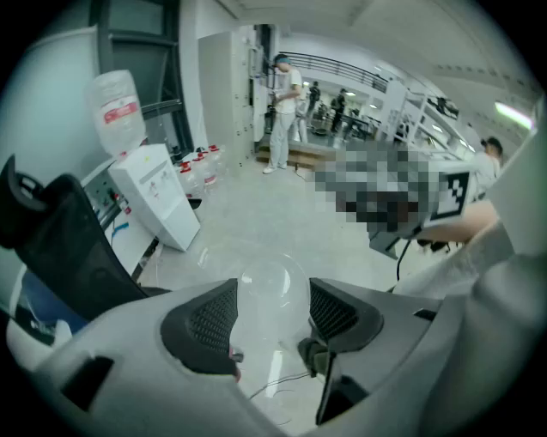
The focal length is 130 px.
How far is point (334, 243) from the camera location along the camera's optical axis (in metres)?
1.184

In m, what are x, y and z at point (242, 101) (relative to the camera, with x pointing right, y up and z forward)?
(-0.400, 1.515, 1.310)

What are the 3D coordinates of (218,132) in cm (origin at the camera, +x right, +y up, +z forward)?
(-69.1, 108.0, 137.7)

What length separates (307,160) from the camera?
2.188 metres

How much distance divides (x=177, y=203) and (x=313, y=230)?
48.09 inches

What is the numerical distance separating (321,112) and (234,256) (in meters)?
4.970

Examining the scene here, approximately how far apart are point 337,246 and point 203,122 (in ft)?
6.956

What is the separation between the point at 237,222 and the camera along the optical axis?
1.274 metres

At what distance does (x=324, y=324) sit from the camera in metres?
0.069

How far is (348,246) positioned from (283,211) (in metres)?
0.765

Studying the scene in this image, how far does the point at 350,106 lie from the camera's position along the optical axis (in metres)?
3.052

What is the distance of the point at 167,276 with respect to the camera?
83.3 cm

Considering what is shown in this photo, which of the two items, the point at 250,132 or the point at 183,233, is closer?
the point at 183,233

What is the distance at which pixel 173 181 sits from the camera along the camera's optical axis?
76.4cm

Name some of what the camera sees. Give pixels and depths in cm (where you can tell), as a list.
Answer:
- dispenser [158,202]: 67.3 cm
- clear plastic cup [271,287]

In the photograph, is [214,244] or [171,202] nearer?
[171,202]

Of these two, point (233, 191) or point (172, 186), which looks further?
point (233, 191)

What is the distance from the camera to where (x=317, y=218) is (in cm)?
139.5
